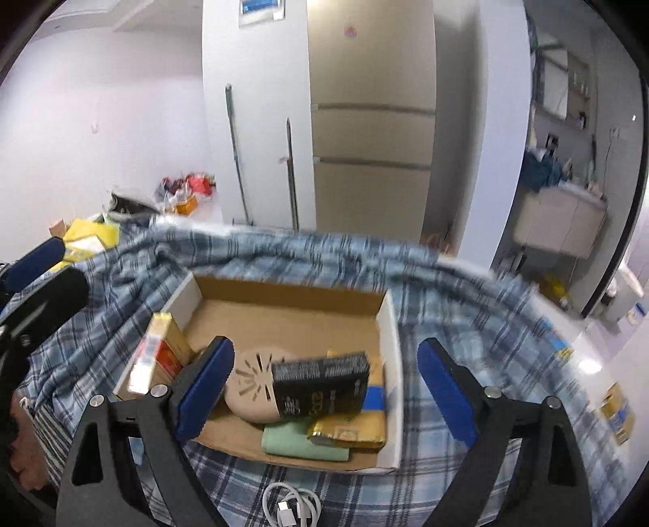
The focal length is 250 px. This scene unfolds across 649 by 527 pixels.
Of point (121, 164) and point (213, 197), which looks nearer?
point (121, 164)

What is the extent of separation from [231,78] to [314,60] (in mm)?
864

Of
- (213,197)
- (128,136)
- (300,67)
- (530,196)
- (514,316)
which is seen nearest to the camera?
(514,316)

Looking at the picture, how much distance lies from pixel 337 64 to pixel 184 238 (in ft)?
2.989

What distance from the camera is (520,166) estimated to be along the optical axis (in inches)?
33.01

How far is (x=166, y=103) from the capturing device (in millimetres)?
2028

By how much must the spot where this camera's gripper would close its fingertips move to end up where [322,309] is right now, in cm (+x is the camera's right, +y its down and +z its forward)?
(-0.2, 0.8, 15.6)

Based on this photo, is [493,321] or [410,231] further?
[410,231]

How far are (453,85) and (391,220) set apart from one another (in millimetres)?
950

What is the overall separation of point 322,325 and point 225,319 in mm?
115

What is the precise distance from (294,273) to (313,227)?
134.9 cm

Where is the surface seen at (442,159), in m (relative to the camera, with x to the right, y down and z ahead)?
(0.718, -0.671, 1.273)

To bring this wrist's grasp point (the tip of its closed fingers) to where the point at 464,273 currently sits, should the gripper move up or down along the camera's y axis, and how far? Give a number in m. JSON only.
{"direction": "up", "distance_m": 0.033}

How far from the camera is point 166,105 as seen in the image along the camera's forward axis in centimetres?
203.8

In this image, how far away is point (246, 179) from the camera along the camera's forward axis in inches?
65.67

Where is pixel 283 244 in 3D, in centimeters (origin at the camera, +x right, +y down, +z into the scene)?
(-6.5, -4.2, 39.8)

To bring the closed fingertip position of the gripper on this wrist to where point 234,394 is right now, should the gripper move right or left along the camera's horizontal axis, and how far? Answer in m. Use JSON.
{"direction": "left", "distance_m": 0.076}

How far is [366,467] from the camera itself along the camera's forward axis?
0.492 feet

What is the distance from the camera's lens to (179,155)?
2526mm

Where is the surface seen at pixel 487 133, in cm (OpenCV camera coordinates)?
(73.5, -61.6, 80.9)

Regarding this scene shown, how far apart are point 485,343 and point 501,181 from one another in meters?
1.084

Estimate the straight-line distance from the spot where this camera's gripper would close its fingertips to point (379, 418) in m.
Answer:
0.096

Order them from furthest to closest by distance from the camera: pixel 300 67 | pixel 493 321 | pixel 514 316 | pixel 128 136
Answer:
pixel 128 136
pixel 300 67
pixel 493 321
pixel 514 316

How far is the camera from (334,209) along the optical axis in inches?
45.42

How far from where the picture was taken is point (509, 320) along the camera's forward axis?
229 mm

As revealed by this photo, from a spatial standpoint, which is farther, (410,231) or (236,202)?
(236,202)

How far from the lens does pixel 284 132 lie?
4.645 feet
